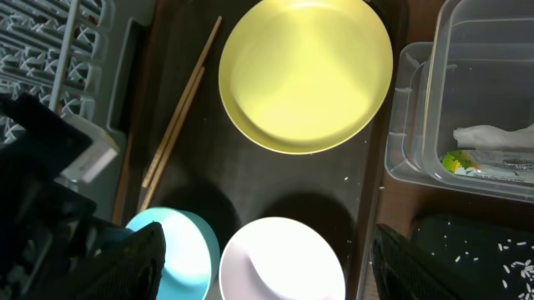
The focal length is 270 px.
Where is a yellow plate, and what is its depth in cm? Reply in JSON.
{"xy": [306, 67], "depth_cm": 30.5}
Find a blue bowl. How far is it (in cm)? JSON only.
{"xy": [192, 250], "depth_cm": 32.6}
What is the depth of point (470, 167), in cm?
21.7
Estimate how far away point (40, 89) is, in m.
0.409
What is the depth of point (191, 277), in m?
0.324
